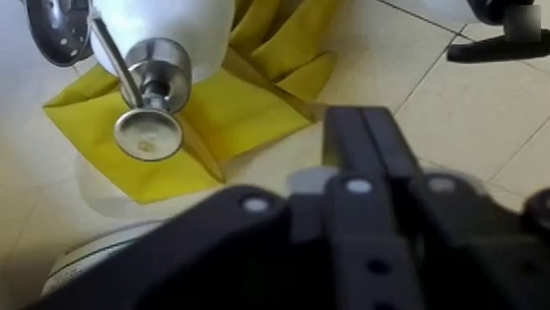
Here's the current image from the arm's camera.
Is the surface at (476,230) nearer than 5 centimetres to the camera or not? No
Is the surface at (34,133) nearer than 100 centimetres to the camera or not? Yes
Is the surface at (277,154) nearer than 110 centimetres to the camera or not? Yes
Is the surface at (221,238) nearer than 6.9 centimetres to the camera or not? No
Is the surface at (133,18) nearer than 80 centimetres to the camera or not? Yes
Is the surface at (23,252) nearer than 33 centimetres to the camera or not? No
